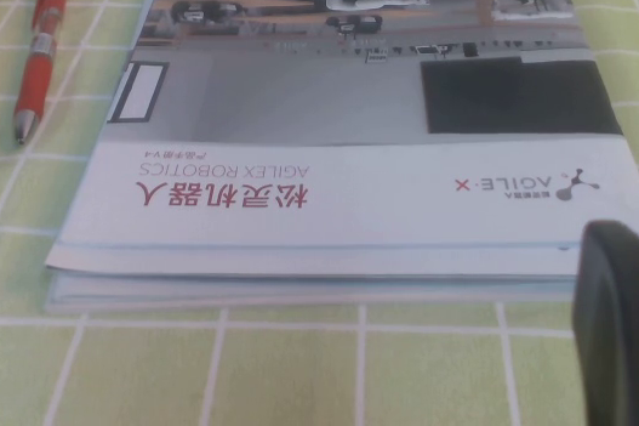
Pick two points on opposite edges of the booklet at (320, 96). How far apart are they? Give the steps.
True span ≈ 21.2 cm
Opposite edges: (112, 102), (606, 89)
Span in pixels = √((606 - 112)² + (102 - 89)²) = 494 px
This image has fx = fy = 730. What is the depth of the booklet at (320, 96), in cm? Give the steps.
Depth = focal length × true span / span in pixels = 730 × 21.2 / 494 = 31.3 cm
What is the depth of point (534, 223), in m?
0.267
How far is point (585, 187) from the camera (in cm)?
27.8
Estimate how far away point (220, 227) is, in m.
0.267
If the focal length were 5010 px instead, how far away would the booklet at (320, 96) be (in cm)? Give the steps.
Depth = focal length × true span / span in pixels = 5010 × 21.2 / 494 = 215.0 cm
